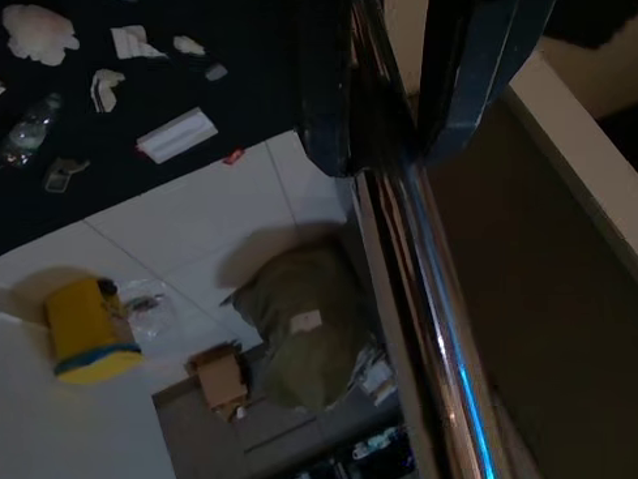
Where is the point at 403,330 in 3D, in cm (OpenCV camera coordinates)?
(1.5, 1.6, 8.9)

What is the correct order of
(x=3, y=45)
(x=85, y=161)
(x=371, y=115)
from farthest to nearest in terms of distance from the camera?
(x=85, y=161)
(x=3, y=45)
(x=371, y=115)

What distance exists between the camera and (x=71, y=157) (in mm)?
1071

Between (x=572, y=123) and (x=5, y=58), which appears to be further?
(x=572, y=123)

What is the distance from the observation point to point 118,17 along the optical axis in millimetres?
847

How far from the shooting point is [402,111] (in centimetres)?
9.8

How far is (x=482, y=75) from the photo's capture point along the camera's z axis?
0.075 meters

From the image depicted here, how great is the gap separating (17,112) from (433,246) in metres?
1.025

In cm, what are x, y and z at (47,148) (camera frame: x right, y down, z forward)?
(-53.1, -17.9, 102.0)

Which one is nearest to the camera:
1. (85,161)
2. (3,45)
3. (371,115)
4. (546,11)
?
(546,11)

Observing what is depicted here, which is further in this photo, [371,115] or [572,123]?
[572,123]

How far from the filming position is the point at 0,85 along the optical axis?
2.806ft

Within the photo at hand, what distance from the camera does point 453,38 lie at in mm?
71

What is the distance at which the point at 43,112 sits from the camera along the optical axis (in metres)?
0.930

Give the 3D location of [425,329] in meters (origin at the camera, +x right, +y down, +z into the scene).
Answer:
(0.018, 0.015, 0.087)

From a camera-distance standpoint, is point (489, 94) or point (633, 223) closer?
point (489, 94)

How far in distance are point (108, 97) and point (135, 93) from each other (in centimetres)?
5.0

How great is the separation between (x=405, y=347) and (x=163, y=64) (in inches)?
38.81

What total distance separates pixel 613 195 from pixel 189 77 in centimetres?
94.8

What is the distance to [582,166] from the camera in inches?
46.08

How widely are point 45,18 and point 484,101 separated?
2.857 feet

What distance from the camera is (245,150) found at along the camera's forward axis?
1296 mm

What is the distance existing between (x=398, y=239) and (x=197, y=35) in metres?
0.955
